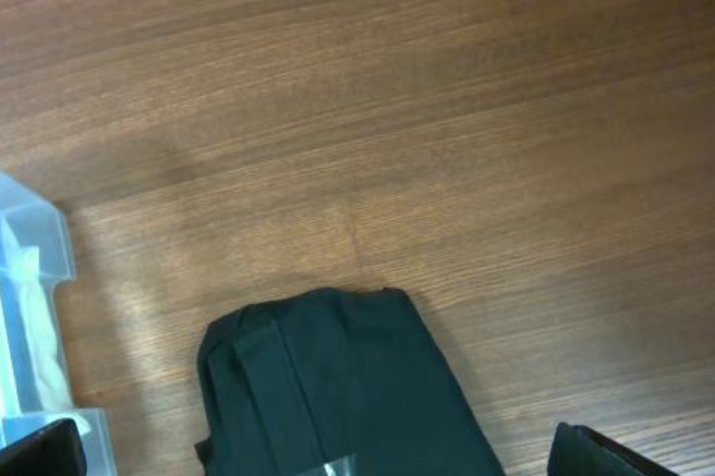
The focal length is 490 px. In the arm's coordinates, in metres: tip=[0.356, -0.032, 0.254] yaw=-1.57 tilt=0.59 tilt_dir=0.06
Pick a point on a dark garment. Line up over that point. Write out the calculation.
Dark garment: pixel (327, 380)
Going straight down, the gripper lands at: (341, 376)
Error right in the image ≈ -0.009 m
Error up in the image ≈ -0.004 m
Image right, in the arm's axes = (cos(yaw), sin(yaw)) = (cos(-1.57), sin(-1.57)) = (0.001, -1.000)
Image up, in the arm's axes = (-sin(yaw), cos(yaw)) = (1.000, 0.001)
Move = error right × image right + error up × image up = -0.009 × (0.001, -1.000) + (-0.004) × (1.000, 0.001) = (-0.004, 0.009) m
Target = tip + move = (0.356, -0.032) + (-0.004, 0.009) = (0.352, -0.023) m
Distance to move = √((-0.004)² + 0.009²) = 0.010 m
Already lined up (within 0.02 m)? 0.010 < 0.02, so yes
